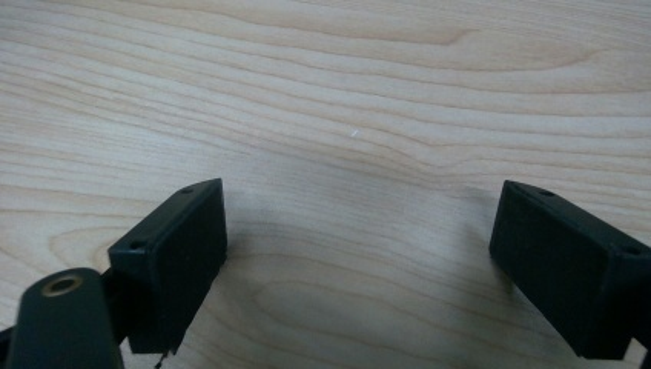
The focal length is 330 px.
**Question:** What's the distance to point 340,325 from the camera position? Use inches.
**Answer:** 3.8 in

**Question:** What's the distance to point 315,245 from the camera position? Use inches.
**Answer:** 4.1 in

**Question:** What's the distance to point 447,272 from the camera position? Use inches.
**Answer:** 4.0 in

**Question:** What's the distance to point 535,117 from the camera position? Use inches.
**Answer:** 4.9 in

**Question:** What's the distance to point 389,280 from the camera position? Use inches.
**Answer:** 3.9 in

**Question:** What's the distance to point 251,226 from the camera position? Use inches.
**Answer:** 4.2 in

